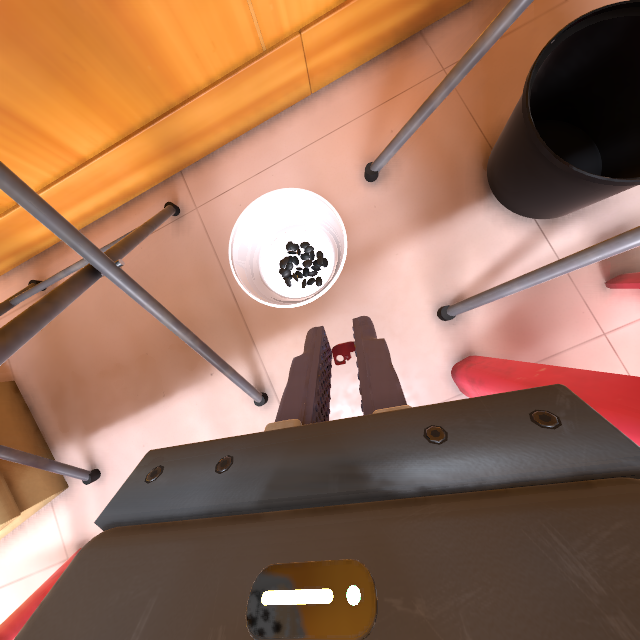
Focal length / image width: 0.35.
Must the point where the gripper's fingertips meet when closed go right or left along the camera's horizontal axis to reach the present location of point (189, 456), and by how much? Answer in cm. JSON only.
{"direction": "left", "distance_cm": 4.9}

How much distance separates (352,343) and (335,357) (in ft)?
0.04

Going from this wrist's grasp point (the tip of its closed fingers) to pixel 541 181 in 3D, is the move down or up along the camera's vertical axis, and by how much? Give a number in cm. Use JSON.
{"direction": "up", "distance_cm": 22.1}

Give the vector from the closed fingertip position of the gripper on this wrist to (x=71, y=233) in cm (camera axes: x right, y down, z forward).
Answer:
(-28.2, -10.3, 11.8)

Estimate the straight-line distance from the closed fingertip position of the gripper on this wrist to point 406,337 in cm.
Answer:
38.3

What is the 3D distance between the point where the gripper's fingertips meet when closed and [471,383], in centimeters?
37.4

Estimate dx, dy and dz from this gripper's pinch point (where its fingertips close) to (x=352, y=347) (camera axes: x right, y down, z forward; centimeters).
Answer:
(0.6, 0.7, 0.0)

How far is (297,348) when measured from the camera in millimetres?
530

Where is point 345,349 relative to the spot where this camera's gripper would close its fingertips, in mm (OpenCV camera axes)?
(2, 8, 1)

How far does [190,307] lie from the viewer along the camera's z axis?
571 millimetres

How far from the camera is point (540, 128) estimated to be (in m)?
0.48

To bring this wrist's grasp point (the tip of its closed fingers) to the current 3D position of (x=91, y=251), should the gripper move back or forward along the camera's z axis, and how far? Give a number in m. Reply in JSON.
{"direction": "forward", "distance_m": 0.132}

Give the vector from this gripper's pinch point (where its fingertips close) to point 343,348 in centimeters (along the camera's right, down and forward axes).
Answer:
(0.1, 0.8, 0.1)

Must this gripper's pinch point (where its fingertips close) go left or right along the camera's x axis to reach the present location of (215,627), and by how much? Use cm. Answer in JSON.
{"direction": "left", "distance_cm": 2.8}

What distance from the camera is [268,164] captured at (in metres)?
0.56

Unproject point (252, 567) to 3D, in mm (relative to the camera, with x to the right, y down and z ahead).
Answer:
(-11, 40, 41)

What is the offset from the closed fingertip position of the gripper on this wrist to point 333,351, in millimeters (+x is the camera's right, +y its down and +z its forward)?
(-5, 10, 2)

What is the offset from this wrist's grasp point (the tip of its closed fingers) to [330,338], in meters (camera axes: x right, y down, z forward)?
(0.009, 0.029, 0.369)
